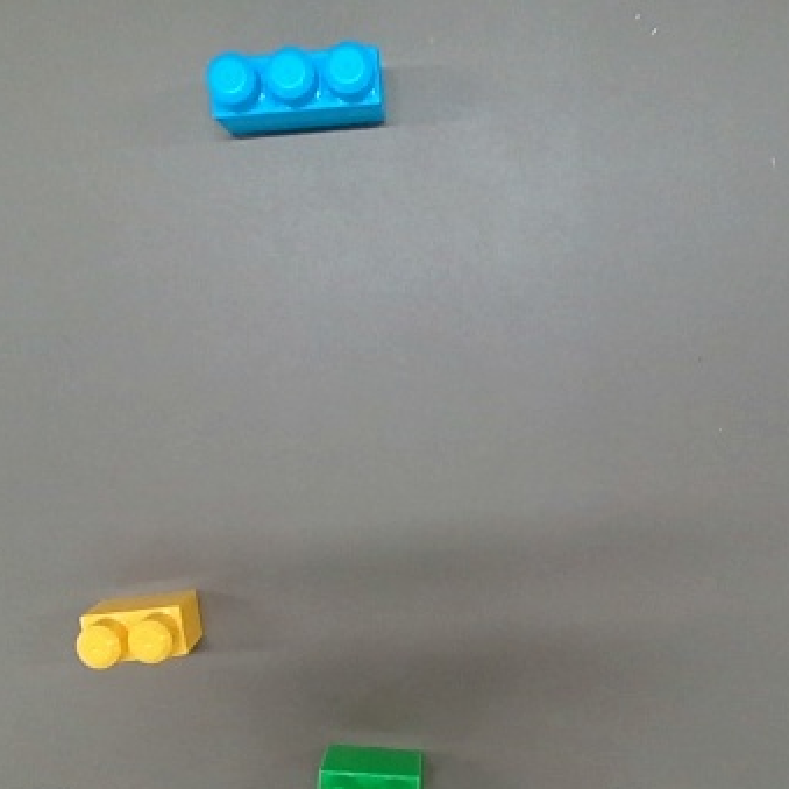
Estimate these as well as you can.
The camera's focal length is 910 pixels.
the blue three-stud brick at (289, 91) how wide
(Unit: centimetres) Number only.
4.4

the yellow block how wide
(Unit: centimetres) Number only.
3.9

Between the yellow block at (150, 629) and the blue three-stud brick at (289, 91), what's the distance, in centimetres? Number only.
31.1

Longest visible extent of the blue three-stud brick at (289, 91), in centimetres? Number only.
9.3

Need depth of the blue three-stud brick at (289, 91) from the camera. (Unit: centimetres) Number only.
48.3

Give an estimate of the overall length of the yellow block. (Unit: centimetres) Number only.
7.1

